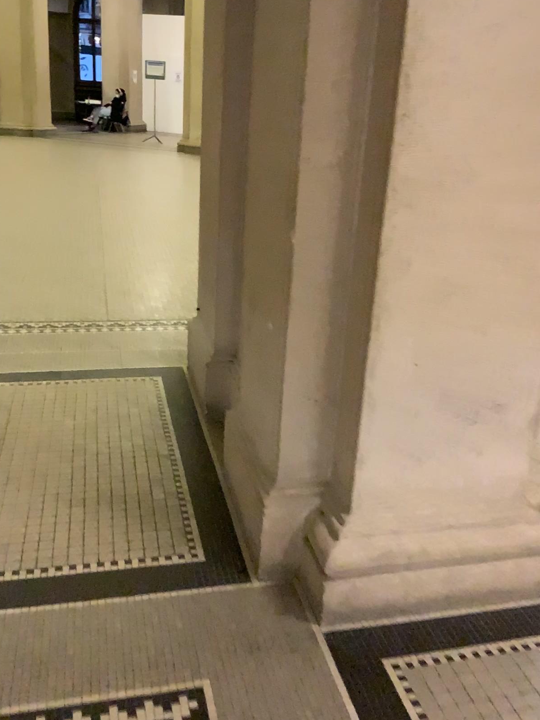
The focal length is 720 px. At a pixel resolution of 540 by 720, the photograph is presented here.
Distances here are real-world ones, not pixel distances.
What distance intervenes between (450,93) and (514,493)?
1.14m

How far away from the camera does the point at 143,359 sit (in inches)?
146

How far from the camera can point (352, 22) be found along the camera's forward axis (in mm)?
1670

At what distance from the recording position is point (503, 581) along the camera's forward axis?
209 cm

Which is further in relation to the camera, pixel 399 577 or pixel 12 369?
pixel 12 369

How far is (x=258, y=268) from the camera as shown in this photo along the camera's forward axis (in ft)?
7.17

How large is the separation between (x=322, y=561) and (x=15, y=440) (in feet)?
4.73

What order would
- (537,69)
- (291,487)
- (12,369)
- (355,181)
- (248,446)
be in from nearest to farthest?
(537,69) → (355,181) → (291,487) → (248,446) → (12,369)

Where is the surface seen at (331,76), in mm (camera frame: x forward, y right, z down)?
(1706, 151, -687)

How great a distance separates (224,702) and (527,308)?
123 centimetres

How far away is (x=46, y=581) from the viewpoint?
6.81ft

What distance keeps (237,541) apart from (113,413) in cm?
104

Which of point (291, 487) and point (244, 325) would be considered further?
point (244, 325)

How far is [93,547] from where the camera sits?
2.23 metres

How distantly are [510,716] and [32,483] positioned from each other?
168cm

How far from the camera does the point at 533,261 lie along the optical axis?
5.99 ft

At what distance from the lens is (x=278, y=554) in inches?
84.2

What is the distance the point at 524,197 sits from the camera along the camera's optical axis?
1749mm

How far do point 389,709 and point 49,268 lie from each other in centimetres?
395

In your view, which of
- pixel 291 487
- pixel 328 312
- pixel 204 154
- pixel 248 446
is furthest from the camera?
pixel 204 154

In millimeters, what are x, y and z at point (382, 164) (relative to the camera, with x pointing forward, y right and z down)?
(1674, 267, -464)

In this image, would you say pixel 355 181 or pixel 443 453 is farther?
pixel 443 453

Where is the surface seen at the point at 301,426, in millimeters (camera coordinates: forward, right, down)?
(2034, 90, 188)
